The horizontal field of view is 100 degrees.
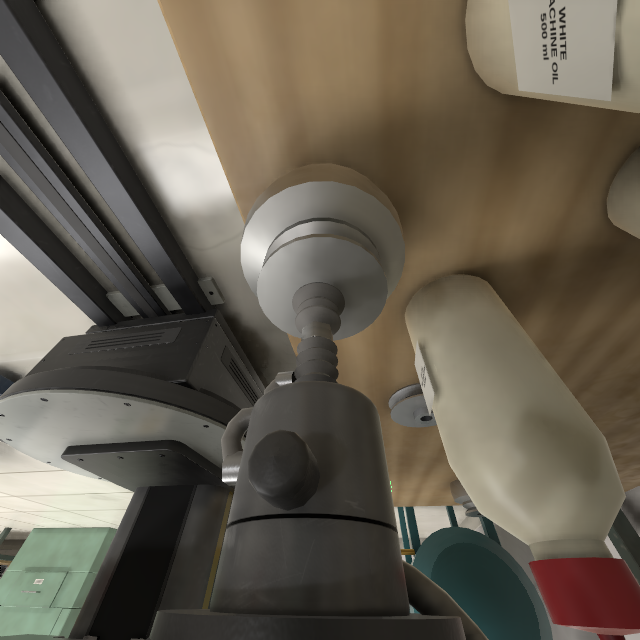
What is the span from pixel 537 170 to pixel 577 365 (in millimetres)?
241

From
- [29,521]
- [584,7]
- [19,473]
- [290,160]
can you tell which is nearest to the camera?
[584,7]

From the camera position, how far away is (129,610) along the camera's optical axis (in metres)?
0.42

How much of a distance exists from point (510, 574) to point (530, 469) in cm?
101.2

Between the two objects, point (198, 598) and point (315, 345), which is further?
point (198, 598)

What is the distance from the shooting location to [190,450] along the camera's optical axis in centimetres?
44.3

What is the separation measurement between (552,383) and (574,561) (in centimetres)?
7.3

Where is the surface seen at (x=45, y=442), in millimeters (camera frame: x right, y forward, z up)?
(-456, 442, -204)

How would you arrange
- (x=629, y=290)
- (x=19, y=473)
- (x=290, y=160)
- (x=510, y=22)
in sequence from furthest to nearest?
(x=19, y=473)
(x=629, y=290)
(x=290, y=160)
(x=510, y=22)

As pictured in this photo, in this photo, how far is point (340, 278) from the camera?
0.380 ft

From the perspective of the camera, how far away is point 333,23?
0.398 ft

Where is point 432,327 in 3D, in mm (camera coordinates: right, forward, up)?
(80, 189, -5)

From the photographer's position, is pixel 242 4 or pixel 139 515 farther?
pixel 139 515

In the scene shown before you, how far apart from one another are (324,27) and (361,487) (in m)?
0.18

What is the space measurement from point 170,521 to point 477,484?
1.936 ft

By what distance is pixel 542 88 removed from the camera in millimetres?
88

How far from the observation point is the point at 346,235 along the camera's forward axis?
0.379 ft

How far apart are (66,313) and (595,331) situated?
882mm

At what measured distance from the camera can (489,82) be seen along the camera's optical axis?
0.13 meters

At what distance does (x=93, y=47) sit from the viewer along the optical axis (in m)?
0.30

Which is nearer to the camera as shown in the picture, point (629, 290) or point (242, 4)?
point (242, 4)

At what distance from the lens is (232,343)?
0.56m

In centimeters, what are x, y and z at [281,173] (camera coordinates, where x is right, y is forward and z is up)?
(-2.4, 16.5, 9.1)
